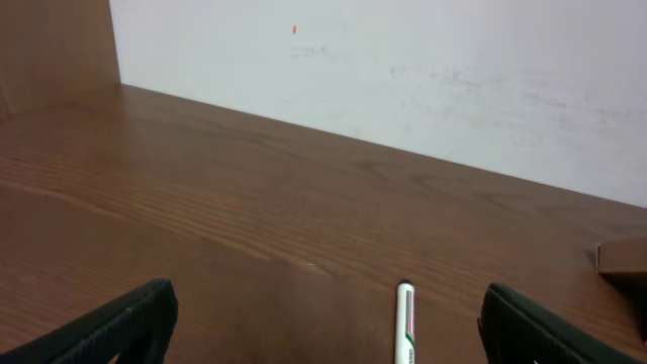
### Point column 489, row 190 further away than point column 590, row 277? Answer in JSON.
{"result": true}

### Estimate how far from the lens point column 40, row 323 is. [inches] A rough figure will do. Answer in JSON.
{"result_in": 9}

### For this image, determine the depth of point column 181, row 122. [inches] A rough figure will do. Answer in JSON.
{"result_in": 22}

